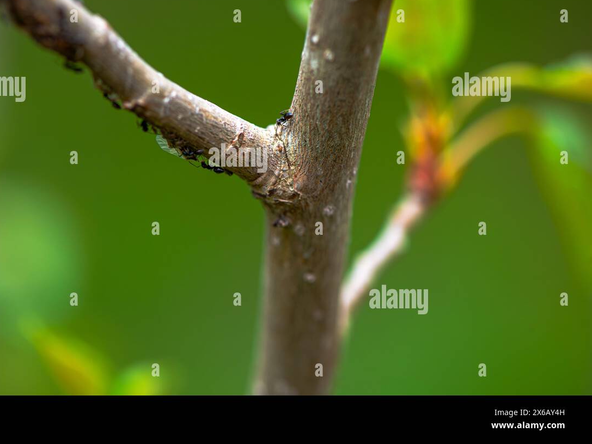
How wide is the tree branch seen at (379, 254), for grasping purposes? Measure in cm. 0.5
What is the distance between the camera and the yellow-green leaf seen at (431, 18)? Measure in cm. 16.5
